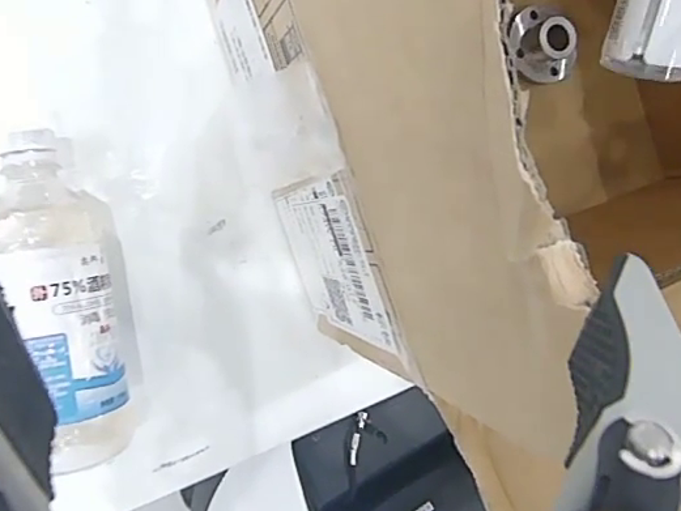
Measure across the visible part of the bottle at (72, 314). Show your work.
True span: about 18.0 cm
Opposite edges: (14, 133), (117, 453)
Span in pixels = sqrt((117 - 14)^2 + (453 - 133)^2) = 336 px
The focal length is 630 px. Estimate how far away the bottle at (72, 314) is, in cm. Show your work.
Depth = focal length * true span / span in pixels = 630 * 18.0 / 336 = 33.8 cm
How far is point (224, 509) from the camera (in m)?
0.712
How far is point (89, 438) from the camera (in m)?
0.319
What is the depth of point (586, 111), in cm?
45.8
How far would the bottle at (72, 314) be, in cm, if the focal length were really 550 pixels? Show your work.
Depth = focal length * true span / span in pixels = 550 * 18.0 / 336 = 29.5 cm
